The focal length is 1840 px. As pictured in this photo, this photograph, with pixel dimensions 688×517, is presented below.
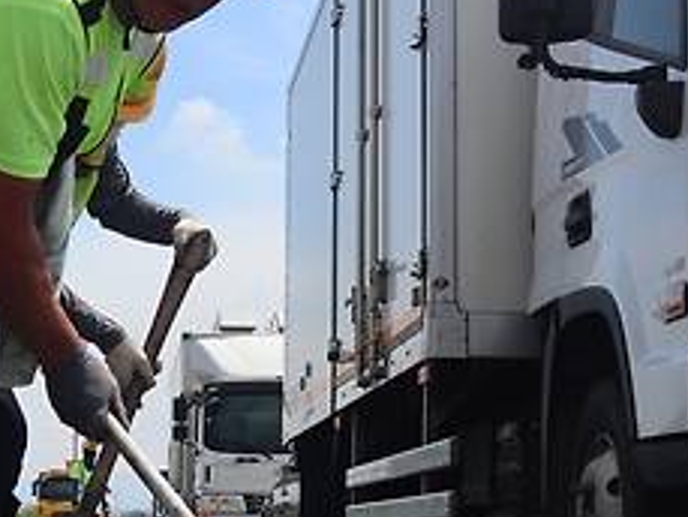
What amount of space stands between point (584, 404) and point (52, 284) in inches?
136

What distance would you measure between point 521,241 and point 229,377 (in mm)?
15652

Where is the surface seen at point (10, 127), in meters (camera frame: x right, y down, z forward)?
(-0.55, -0.22, 2.99)

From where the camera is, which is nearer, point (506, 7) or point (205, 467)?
point (506, 7)

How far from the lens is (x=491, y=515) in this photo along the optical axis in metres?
7.37

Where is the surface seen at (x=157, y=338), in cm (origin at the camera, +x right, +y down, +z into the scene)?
(-54, 23, 538)

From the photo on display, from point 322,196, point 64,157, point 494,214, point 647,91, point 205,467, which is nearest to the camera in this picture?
point 64,157

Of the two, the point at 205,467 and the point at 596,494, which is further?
the point at 205,467

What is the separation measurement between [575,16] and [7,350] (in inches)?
99.1

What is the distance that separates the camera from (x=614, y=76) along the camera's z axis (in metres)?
5.69

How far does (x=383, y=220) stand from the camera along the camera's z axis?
8.60 meters

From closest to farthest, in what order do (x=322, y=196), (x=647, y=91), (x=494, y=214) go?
(x=647, y=91)
(x=494, y=214)
(x=322, y=196)

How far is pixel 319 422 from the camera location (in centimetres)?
1144

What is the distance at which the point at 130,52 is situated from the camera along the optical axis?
11.2 ft

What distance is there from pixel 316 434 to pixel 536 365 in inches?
203

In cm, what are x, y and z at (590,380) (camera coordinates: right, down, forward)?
(83, 42, 642)

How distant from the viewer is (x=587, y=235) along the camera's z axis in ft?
20.6

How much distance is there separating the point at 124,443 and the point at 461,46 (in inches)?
157

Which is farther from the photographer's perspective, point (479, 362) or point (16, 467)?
point (479, 362)

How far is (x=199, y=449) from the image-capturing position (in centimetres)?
2251

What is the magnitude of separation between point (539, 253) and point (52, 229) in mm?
3614

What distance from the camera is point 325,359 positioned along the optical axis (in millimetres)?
11076

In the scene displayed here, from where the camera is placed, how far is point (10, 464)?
371 cm
